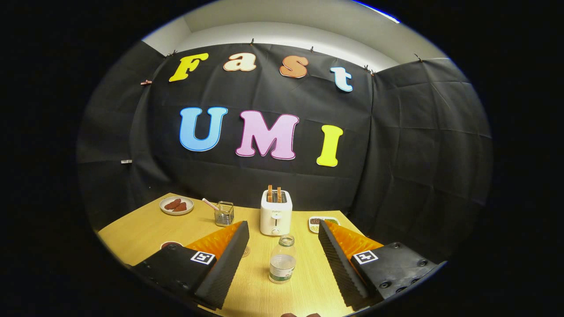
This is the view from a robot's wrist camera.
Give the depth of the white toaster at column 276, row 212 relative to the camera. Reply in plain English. The depth is 49.1 centimetres.
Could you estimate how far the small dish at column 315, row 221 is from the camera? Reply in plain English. The small dish at column 315, row 221 sits about 64.1 centimetres away.
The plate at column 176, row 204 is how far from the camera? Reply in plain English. About 57.0 centimetres from the camera.
